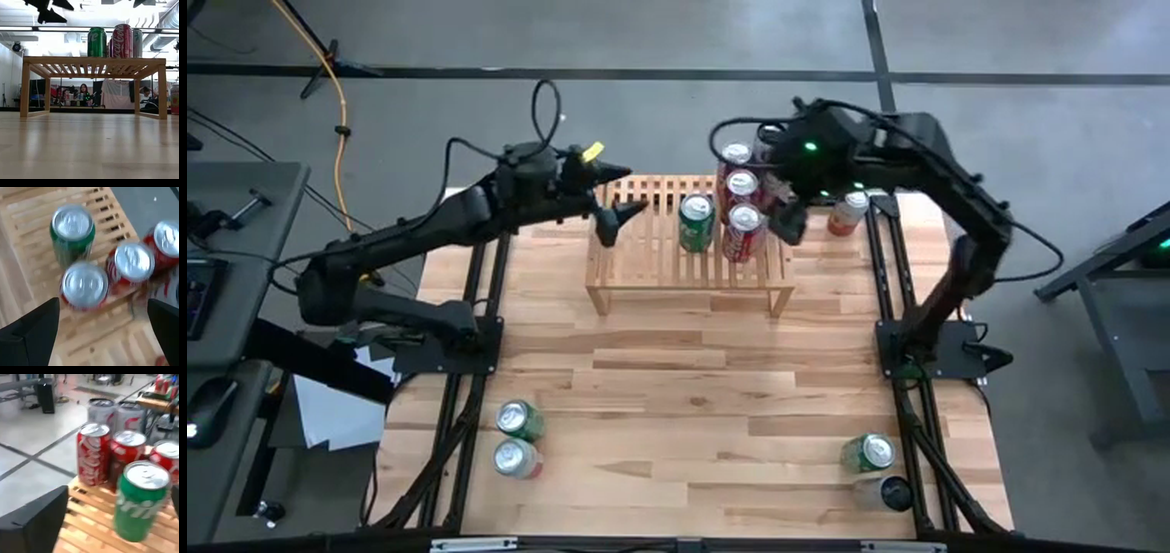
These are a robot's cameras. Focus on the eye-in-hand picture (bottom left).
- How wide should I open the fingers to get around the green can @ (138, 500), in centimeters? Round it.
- 6 cm
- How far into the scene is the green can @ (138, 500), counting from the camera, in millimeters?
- 192 mm
